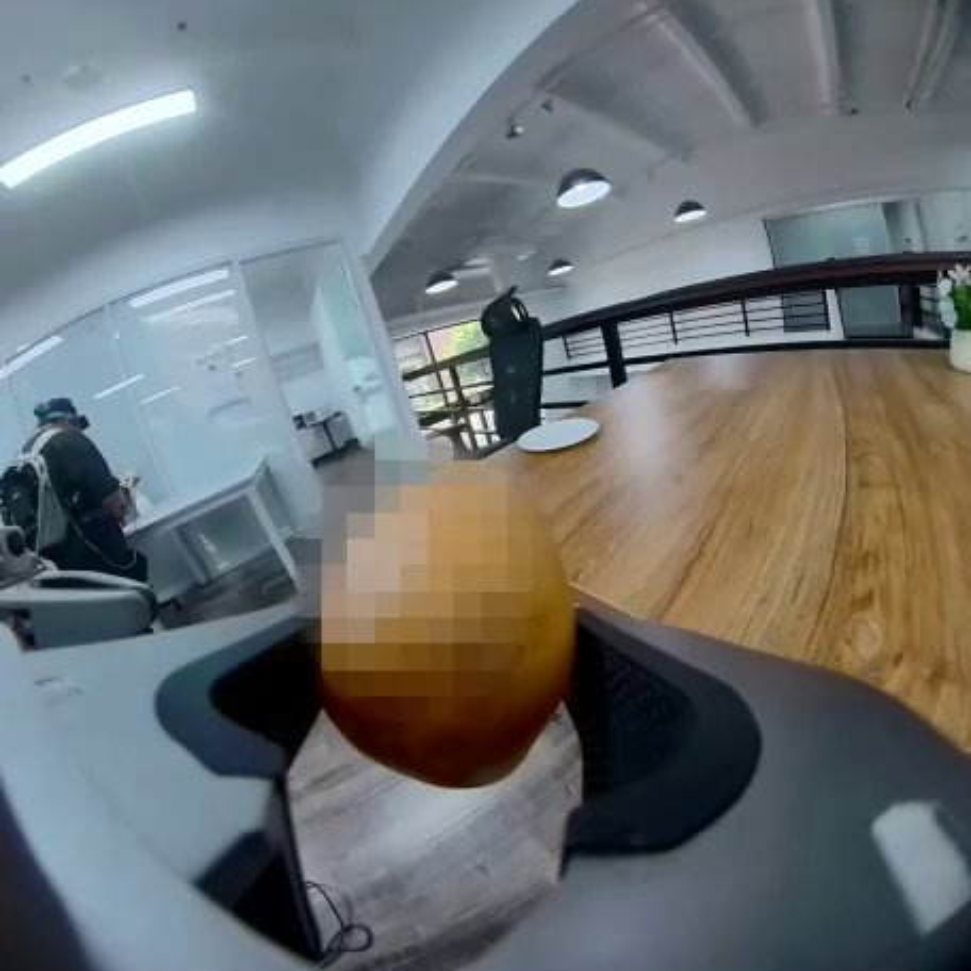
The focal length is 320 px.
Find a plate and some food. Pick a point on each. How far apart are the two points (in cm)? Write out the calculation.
Plate: pixel (563, 433), depth: about 59.2 cm
Food: pixel (450, 618), depth: about 6.5 cm
Gap in the image plane: about 23.6 cm
Depth gap = 59.2 - 6.5 = 52.7 cm
Distance = sqrt(gap in the image plane^2 + depth gap^2) = sqrt(23.6^2 + 52.7^2) = 57.7 cm
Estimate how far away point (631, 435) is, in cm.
49.3
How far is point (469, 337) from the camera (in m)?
5.768
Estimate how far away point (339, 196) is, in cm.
238.9
